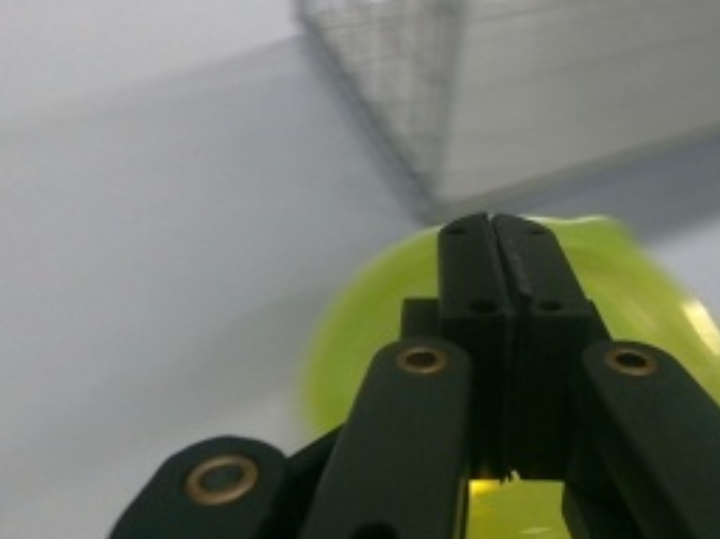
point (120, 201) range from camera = 10.3 inches
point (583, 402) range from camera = 2.8 inches
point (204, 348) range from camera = 8.7 inches
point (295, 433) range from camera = 7.9 inches
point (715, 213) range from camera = 10.2 inches
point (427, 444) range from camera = 2.5 inches
